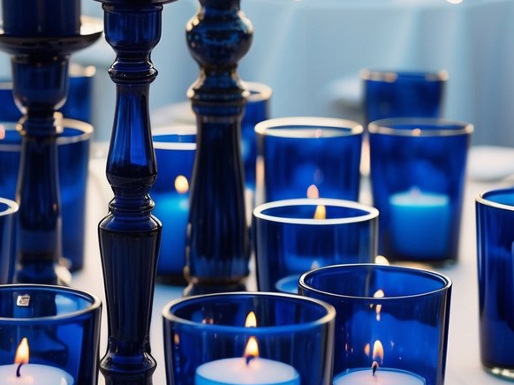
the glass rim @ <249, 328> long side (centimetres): 7.7
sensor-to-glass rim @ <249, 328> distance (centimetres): 91.5
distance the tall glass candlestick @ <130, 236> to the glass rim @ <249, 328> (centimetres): 12.4
